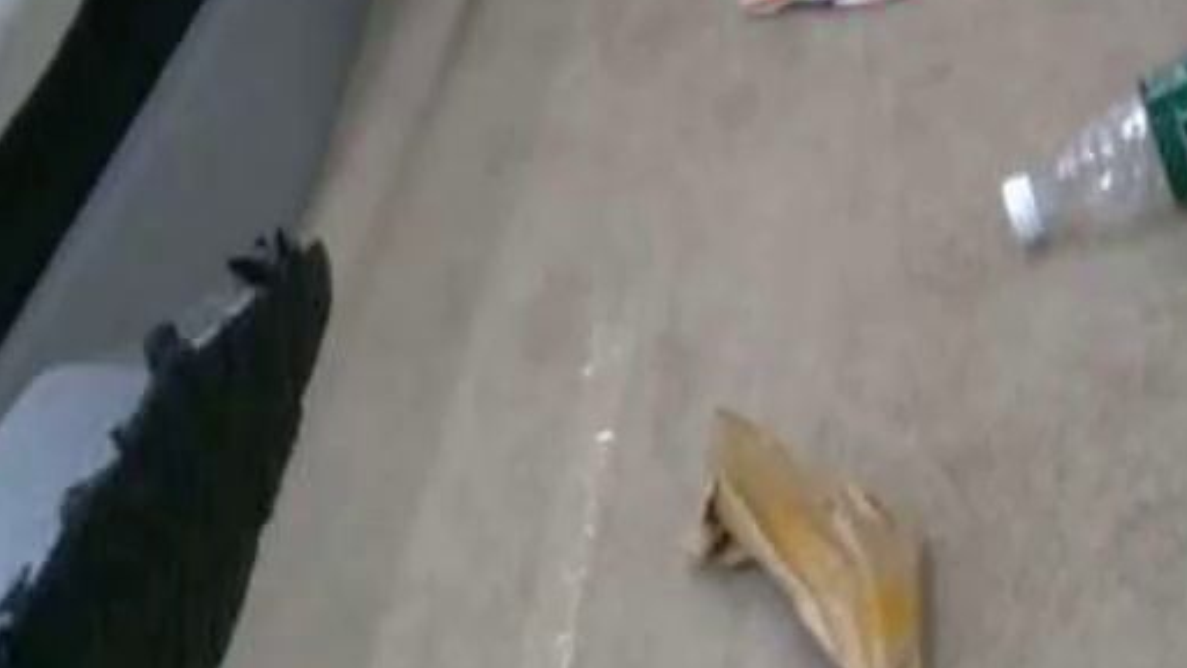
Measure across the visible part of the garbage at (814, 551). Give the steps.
True size ~ 14.9 cm
Edge pixels: (710, 468), (922, 638)
Size in pixels = sqrt((922 - 710)**2 + (638 - 468)**2) = 272 px
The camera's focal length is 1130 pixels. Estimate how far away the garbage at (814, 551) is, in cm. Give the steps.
Distance from the camera = focal length * true size / size in pixels = 1130 * 14.9 / 272 = 61.9 cm
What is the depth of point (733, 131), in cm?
94.7
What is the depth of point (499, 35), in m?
1.270
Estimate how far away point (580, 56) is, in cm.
114.8
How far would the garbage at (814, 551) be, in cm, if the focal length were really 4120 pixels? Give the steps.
Distance from the camera = focal length * true size / size in pixels = 4120 * 14.9 / 272 = 225.7 cm
